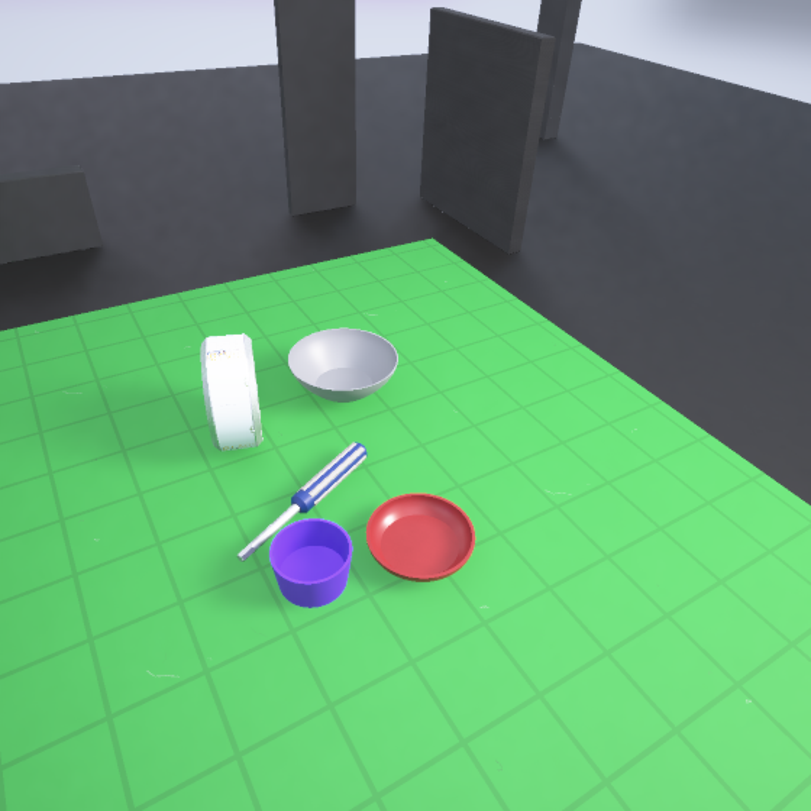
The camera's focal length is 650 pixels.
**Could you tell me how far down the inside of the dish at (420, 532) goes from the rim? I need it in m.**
0.012 metres

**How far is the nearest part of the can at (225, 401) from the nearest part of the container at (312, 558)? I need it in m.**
0.083 metres

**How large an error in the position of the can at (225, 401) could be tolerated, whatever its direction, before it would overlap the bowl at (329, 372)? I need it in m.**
0.027 metres

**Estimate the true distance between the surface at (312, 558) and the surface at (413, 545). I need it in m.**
0.067 metres

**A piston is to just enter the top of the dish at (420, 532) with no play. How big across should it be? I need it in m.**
0.067 metres

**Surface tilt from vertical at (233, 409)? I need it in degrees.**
21°

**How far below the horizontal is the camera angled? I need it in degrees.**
38°

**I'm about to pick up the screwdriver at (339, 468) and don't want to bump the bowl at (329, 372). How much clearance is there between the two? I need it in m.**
0.042 metres

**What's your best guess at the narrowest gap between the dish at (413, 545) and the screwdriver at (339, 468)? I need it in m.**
0.040 metres

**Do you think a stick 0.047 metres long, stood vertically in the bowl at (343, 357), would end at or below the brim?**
no

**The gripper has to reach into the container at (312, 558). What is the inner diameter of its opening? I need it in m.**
0.046 metres

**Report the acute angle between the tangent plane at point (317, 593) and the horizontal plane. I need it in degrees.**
83°

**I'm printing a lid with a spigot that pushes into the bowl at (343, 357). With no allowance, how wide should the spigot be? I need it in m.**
0.089 metres

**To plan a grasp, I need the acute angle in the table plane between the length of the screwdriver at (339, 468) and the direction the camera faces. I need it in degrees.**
32°

